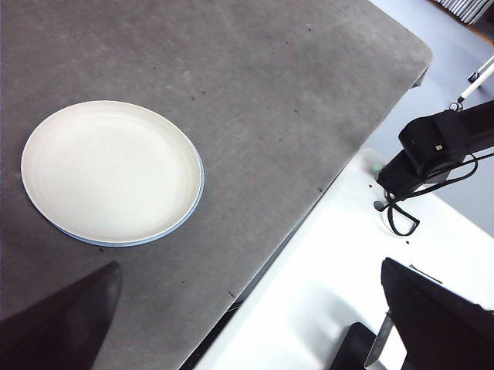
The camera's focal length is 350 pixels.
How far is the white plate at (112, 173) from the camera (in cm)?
42.1
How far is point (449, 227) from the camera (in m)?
0.590
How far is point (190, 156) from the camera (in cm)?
49.5
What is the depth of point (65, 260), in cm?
38.6
